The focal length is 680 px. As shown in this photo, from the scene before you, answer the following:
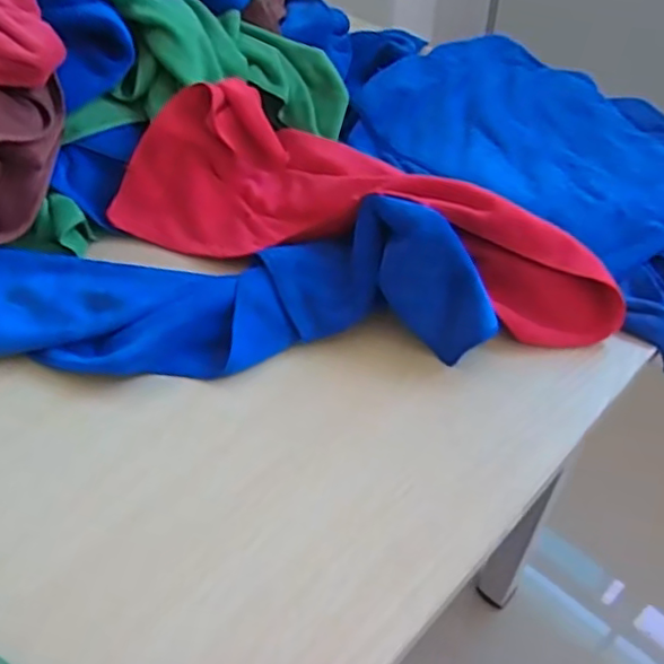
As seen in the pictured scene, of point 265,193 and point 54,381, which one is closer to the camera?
point 54,381

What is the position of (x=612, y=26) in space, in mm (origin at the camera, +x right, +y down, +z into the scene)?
(989, -1076, 2408)

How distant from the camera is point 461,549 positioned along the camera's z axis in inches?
18.51

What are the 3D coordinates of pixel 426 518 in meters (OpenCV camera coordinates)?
(0.067, 0.134, 0.489)

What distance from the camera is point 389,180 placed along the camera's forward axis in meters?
0.664

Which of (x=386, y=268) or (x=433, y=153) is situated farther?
(x=433, y=153)

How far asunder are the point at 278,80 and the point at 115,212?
0.822 ft

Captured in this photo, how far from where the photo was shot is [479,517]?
1.599ft

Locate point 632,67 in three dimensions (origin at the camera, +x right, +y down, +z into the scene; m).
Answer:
(1.051, -0.924, 2.386)

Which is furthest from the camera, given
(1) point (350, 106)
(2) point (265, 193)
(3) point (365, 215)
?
(1) point (350, 106)

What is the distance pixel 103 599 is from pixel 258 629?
10.6cm

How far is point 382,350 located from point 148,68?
0.391 m

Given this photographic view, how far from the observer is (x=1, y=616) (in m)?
0.446

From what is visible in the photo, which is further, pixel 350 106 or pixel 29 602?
pixel 350 106

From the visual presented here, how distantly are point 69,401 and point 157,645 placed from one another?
235 millimetres

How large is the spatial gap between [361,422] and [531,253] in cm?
20.6

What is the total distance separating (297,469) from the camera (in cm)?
51.4

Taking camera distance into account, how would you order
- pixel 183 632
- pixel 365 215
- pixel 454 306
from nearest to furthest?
pixel 183 632 → pixel 454 306 → pixel 365 215

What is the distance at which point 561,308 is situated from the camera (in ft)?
1.936

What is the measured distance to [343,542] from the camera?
0.475 meters

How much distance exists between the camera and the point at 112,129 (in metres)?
0.702

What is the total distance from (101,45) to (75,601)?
528mm

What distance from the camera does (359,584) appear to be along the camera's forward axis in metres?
0.455
